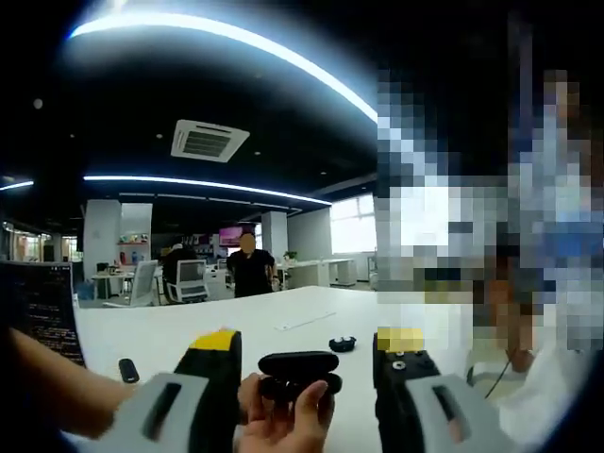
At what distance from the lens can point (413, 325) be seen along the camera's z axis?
56.6cm

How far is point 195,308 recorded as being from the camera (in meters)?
0.890

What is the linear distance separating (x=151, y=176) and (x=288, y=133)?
261.9 centimetres

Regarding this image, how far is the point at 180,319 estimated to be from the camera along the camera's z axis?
695 mm

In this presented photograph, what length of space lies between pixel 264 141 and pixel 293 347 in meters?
2.816

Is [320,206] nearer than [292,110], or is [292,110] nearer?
[292,110]

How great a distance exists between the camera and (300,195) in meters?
5.208

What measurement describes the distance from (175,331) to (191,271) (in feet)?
6.607

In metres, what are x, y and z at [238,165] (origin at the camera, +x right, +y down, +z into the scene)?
(-1.230, -1.325, 3.294)

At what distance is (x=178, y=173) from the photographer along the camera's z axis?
3.066 metres

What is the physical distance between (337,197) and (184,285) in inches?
185.02

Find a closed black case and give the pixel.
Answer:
(300, 372)

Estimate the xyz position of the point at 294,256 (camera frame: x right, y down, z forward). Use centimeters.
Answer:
(-28.1, 43.0, 492.5)

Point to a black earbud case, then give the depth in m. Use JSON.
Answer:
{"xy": [343, 343], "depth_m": 0.475}

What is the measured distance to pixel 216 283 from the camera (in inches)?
115.06

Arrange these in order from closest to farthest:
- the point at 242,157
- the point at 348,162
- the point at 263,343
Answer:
the point at 263,343 < the point at 242,157 < the point at 348,162

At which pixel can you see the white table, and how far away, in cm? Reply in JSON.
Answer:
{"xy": [170, 326], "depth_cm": 60.4}

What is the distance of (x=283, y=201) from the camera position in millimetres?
5675

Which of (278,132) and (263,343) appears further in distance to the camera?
(278,132)

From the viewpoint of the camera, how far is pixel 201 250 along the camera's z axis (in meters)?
5.429
